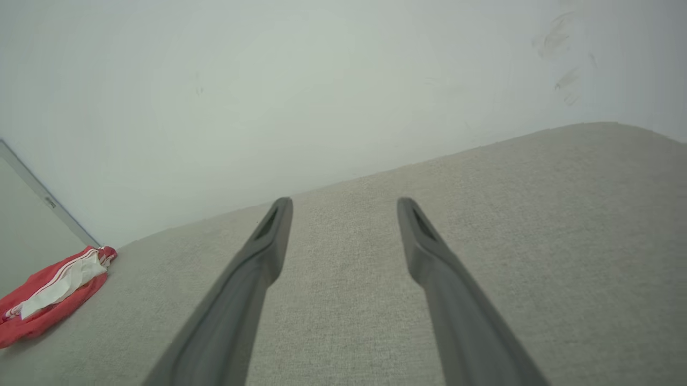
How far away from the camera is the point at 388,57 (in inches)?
20.90

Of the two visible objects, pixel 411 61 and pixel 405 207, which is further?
pixel 411 61

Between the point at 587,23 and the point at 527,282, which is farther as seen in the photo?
the point at 587,23

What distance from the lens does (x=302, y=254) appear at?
1.086 ft

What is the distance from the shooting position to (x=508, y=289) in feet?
0.691

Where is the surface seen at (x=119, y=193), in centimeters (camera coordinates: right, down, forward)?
(-69.2, 1.1, 79.3)

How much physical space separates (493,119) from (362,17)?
0.350 meters

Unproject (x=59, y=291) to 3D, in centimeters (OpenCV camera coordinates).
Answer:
(-49.4, 17.8, 42.9)

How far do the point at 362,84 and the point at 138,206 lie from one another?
781 millimetres

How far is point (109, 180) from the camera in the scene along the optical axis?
77.2cm

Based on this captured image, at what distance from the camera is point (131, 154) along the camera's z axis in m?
0.714

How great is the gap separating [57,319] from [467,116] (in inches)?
33.20

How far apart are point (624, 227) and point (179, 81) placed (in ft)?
2.591

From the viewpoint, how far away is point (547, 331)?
176 mm

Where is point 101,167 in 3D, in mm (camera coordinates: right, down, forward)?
(-710, -67, 748)

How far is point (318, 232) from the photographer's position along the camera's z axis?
1.190 feet

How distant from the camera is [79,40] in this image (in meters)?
0.575

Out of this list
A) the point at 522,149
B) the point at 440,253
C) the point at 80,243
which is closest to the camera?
the point at 440,253

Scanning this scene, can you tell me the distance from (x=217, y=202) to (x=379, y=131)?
50.9cm

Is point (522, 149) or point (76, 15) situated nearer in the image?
point (522, 149)

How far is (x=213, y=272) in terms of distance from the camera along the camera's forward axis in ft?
1.194

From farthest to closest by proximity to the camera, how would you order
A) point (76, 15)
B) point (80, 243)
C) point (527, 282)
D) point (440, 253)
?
1. point (80, 243)
2. point (76, 15)
3. point (527, 282)
4. point (440, 253)

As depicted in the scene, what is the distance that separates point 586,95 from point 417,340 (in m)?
0.636
